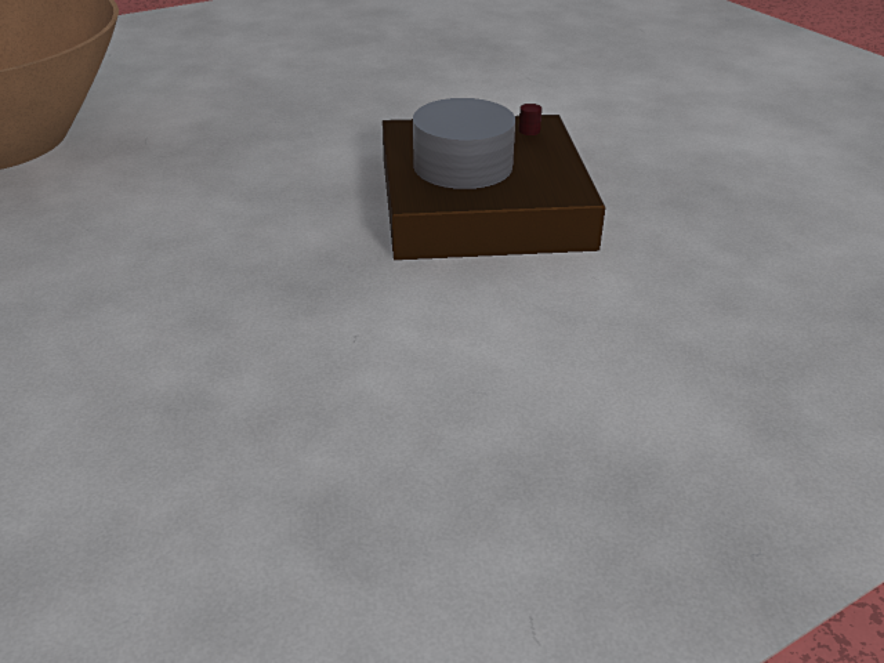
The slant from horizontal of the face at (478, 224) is 90°.
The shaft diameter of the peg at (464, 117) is 3.2 cm.
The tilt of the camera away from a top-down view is 53°.
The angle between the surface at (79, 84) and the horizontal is 56°.
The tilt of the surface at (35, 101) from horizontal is 58°.
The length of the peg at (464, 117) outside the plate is 1.6 cm.
